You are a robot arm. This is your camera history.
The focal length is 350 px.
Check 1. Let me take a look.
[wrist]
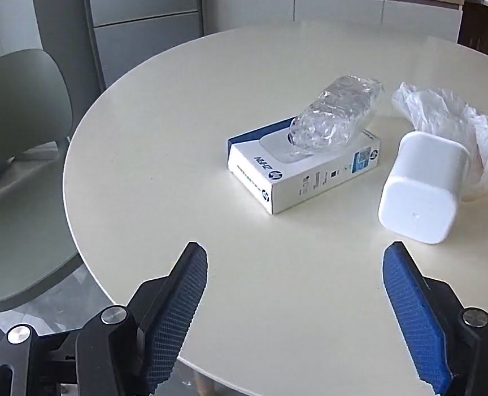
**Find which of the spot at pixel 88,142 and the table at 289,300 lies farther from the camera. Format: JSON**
{"answer": "spot at pixel 88,142"}

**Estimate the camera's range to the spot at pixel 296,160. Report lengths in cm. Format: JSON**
{"answer_cm": 26.7}

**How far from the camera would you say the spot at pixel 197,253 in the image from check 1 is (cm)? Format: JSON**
{"answer_cm": 11.6}

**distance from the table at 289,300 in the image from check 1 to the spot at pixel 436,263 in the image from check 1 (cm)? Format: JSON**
{"answer_cm": 10.8}

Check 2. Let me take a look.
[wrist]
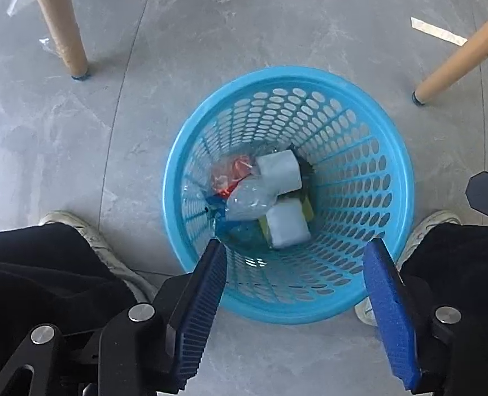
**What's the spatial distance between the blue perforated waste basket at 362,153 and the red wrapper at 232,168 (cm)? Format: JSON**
{"answer_cm": 18.7}

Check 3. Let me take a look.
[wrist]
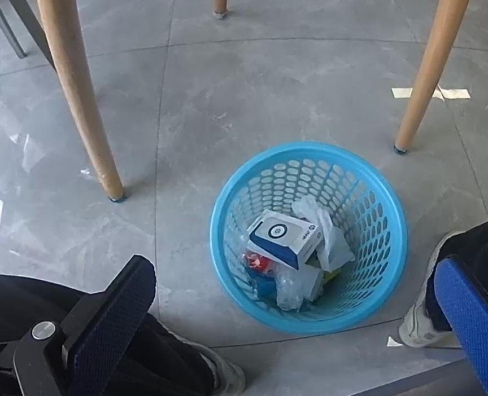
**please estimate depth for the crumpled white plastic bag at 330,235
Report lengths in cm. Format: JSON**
{"answer_cm": 54.2}

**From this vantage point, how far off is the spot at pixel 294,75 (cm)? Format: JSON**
{"answer_cm": 85.9}

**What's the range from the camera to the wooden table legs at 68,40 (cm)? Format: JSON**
{"answer_cm": 34.3}

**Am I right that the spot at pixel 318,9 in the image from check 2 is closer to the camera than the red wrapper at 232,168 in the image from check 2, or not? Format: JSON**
{"answer": false}

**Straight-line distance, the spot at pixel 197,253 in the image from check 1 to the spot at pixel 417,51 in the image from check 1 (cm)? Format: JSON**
{"answer_cm": 61.5}

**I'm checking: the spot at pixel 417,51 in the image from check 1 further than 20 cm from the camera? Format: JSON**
{"answer": true}

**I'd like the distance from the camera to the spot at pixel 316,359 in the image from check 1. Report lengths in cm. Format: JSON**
{"answer_cm": 18.0}

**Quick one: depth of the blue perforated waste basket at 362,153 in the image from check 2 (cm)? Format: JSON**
{"answer_cm": 41.7}

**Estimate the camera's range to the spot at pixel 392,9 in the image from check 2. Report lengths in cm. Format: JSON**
{"answer_cm": 63.1}

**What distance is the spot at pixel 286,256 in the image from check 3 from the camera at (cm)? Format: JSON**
{"answer_cm": 53.2}

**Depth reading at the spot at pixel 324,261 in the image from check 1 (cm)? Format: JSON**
{"answer_cm": 23.2}

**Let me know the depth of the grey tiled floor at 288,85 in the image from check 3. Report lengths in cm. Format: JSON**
{"answer_cm": 84.7}

